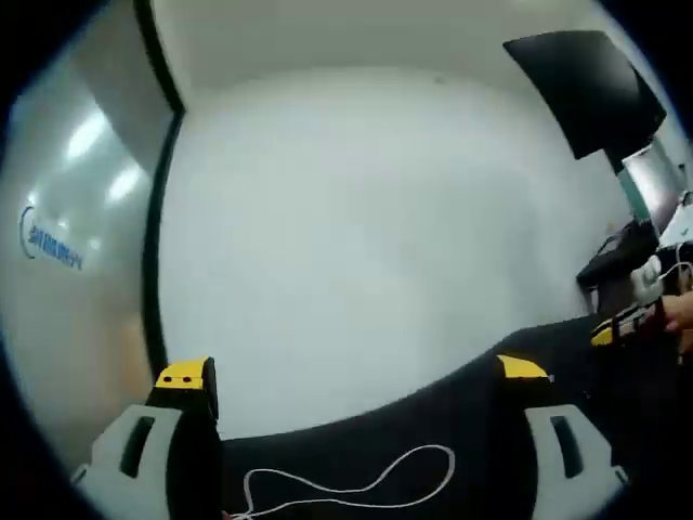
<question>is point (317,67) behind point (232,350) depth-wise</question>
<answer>yes</answer>
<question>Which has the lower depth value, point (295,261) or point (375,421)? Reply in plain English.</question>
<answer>Point (375,421) is closest.</answer>
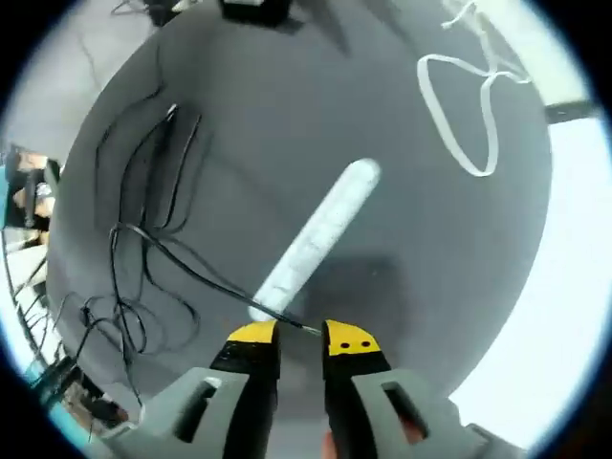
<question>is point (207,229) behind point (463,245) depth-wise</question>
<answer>no</answer>
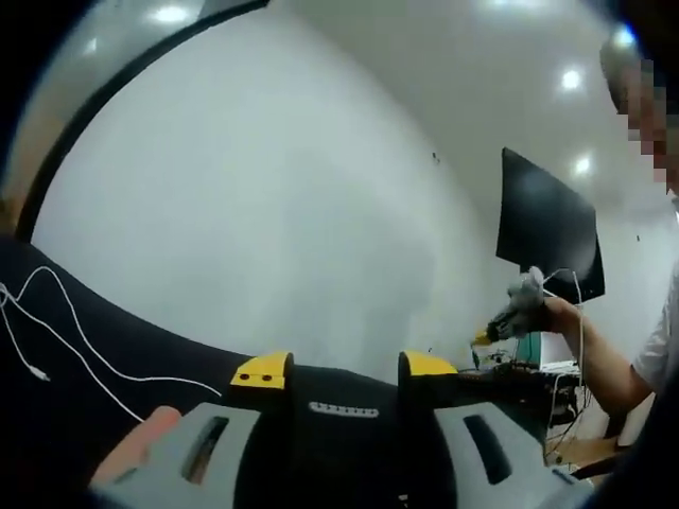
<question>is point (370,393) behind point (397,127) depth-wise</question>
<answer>no</answer>
